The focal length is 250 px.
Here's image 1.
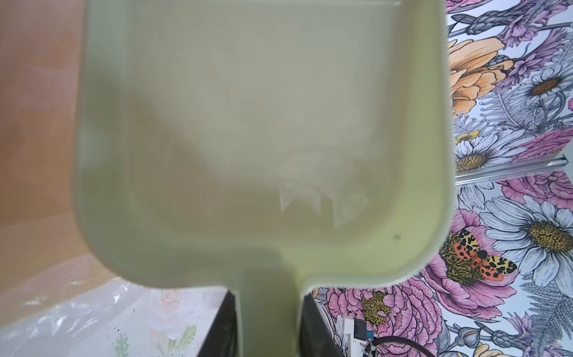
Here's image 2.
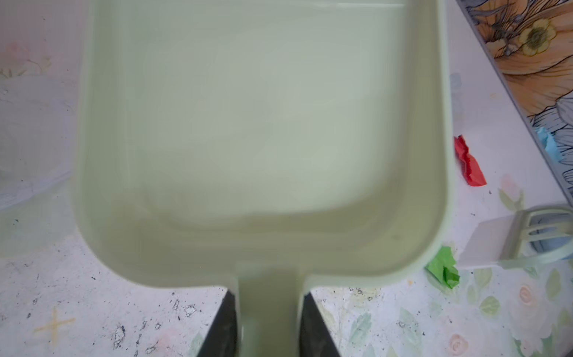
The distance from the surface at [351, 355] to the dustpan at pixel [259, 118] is 32.5 cm.
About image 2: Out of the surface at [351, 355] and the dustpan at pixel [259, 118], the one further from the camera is the surface at [351, 355].
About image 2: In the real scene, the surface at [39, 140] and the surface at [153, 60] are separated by 29.0 cm, point to point.
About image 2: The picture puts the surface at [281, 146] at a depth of 9.7 cm.
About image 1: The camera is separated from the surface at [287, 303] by 7.5 cm.
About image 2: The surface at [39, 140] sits 26.2 cm from the camera.
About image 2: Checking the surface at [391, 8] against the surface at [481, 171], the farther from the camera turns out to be the surface at [481, 171].
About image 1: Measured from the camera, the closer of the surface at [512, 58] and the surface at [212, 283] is the surface at [212, 283].
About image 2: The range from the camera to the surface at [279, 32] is 9.2 cm.
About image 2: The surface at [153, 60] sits 8.8 cm from the camera.
